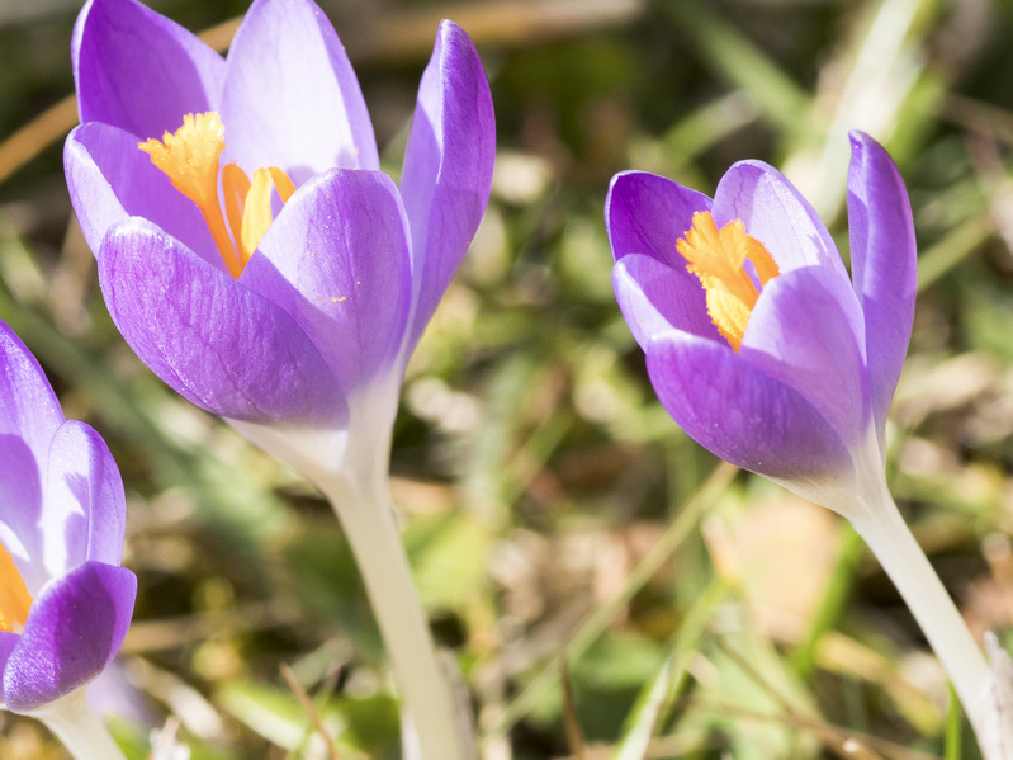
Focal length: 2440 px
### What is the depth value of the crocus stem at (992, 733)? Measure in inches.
10.6

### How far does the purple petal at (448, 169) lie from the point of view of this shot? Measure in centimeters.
25.4

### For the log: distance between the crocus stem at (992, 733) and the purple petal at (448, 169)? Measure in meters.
0.087

